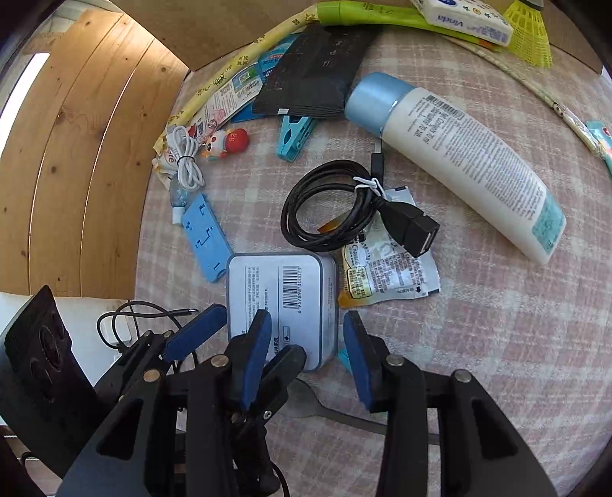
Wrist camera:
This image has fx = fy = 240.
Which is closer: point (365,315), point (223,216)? Point (365,315).
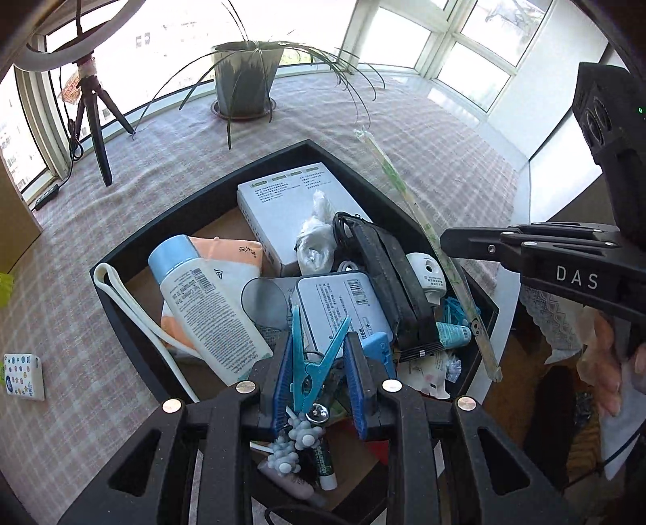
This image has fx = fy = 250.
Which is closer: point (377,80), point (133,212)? Point (133,212).
